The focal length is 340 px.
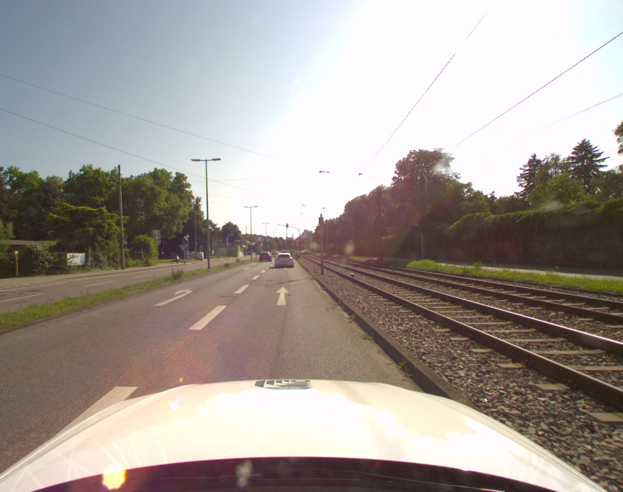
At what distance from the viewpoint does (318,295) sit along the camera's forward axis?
11.6 m

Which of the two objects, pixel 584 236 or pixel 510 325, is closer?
pixel 510 325

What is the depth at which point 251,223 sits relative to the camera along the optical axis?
54.2 m

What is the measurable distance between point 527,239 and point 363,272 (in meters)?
10.2

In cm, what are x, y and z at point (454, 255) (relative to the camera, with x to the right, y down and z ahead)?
(1236, 86, 3164)

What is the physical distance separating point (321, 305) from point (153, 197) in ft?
236

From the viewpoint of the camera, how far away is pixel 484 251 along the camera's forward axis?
26937mm

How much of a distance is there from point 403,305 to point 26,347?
805 cm

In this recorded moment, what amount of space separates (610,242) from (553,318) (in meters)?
13.4

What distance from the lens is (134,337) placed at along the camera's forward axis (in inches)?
234

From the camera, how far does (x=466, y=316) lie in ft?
25.3

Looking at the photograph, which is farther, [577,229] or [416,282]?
[577,229]

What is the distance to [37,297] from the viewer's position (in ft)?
40.3

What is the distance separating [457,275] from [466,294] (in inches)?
308

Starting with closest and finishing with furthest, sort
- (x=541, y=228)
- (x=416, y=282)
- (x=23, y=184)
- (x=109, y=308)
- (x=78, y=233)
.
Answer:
(x=109, y=308) < (x=416, y=282) < (x=541, y=228) < (x=78, y=233) < (x=23, y=184)

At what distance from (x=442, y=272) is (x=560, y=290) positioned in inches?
356

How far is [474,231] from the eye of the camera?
2748 centimetres

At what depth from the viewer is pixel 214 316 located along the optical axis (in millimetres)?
7973

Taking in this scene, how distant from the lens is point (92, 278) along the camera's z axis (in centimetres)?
2317

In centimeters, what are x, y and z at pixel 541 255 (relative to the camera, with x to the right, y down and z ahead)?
(1328, 55, 2147)

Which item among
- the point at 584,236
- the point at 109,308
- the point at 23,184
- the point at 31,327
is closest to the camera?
the point at 31,327

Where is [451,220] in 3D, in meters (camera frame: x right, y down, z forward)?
(13.70, -2.49, 35.69)
